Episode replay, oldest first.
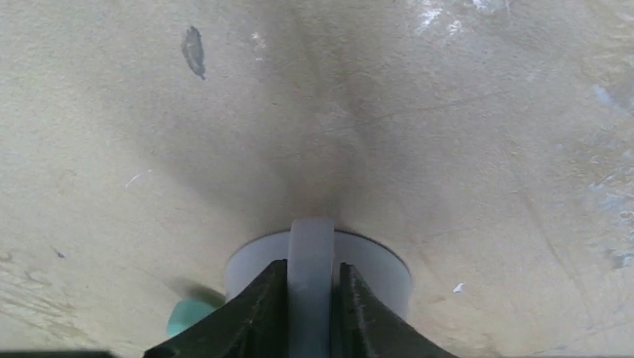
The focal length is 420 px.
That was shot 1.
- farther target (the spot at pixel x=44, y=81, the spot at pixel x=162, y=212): the spot at pixel x=162, y=212
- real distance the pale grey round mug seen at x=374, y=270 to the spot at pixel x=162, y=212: 8.5 centimetres
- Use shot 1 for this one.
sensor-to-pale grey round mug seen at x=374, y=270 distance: 16.0 centimetres
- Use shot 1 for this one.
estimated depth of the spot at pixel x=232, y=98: 12.6 centimetres
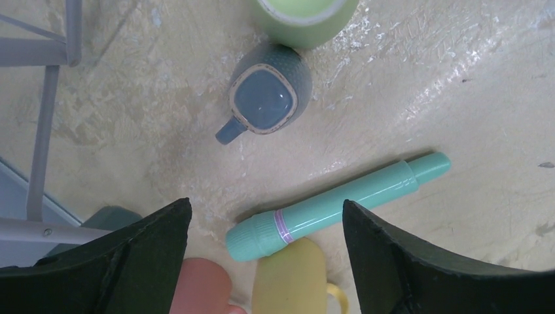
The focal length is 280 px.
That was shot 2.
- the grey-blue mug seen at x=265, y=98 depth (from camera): 18.2 centimetres
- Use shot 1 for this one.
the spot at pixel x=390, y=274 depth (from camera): 16.6 centimetres
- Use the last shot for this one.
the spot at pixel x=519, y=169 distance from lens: 27.8 centimetres
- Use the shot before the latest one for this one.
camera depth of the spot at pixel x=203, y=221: 16.5 centimetres
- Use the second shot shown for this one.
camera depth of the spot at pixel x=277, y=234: 27.9 centimetres
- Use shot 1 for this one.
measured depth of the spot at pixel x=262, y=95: 12.5 centimetres
